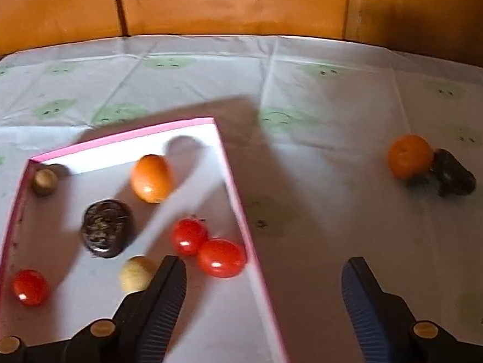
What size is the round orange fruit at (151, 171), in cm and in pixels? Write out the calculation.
True size ≈ 3.9 cm
Edge pixels: (151, 154), (151, 204)
Size in the image = 204 - 154 = 50 px
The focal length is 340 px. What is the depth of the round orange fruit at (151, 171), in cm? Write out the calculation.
Distance from the camera = focal length · true size / size in the image = 340 · 3.9 / 50 = 26.5 cm
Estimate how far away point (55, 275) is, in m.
0.212
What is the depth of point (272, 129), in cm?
32.9
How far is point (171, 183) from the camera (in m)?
0.258
